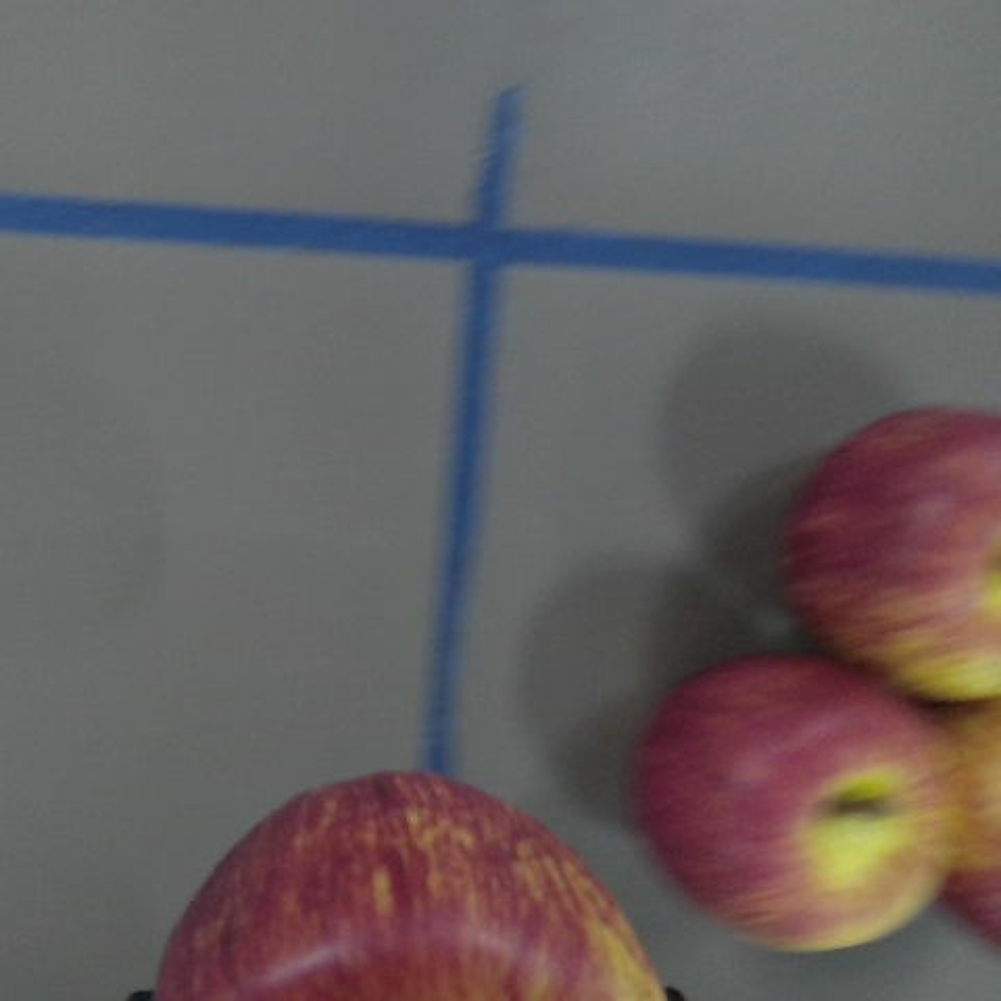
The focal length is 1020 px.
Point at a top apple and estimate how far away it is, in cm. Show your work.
Location: (891, 541)
Edge pixels: (891, 416), (891, 680)
Span in the image = 680 - 416 = 264 px
Actual span ≈ 6.2 cm
Distance = focal length × actual span / span in the image = 1020 × 6.2 / 264 = 24.0 cm
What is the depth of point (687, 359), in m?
0.273
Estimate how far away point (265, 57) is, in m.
0.252
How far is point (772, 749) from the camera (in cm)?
22.1
